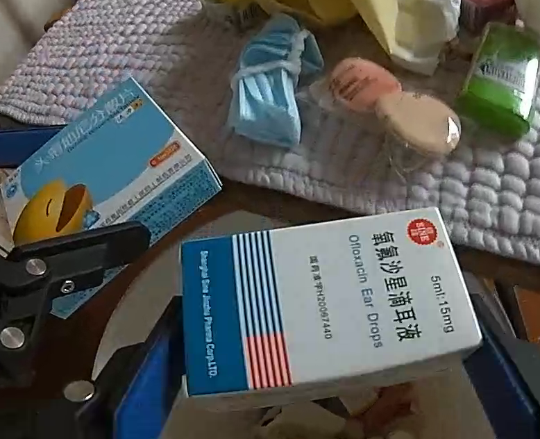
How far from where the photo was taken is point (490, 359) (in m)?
0.08

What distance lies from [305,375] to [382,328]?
20 mm

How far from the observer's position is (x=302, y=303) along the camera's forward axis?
96 mm

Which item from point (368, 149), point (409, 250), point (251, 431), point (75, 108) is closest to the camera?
point (409, 250)

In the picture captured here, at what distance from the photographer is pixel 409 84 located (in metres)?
0.22

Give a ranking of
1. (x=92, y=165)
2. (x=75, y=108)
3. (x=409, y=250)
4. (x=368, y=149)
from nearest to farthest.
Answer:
1. (x=409, y=250)
2. (x=92, y=165)
3. (x=368, y=149)
4. (x=75, y=108)

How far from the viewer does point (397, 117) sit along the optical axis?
0.605ft

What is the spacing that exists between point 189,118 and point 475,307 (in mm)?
204

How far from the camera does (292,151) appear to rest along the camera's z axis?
0.22 metres

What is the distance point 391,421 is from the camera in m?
0.41

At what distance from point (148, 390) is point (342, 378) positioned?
0.04 m

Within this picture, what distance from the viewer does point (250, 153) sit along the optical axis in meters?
0.22

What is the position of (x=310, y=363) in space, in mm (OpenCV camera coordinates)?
(8, 31, 88)

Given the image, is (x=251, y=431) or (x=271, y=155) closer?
(x=271, y=155)

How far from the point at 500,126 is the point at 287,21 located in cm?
12.8

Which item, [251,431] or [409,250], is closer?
[409,250]

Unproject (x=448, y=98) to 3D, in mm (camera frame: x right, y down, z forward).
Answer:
(92, -64, 206)

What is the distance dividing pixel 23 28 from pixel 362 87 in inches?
68.95

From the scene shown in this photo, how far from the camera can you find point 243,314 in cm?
9.7

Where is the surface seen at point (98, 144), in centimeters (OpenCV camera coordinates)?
(-7.3, -3.1, 17.0)

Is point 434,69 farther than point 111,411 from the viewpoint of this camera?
Yes

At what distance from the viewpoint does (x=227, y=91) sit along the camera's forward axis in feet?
0.84

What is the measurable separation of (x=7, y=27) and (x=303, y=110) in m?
1.66
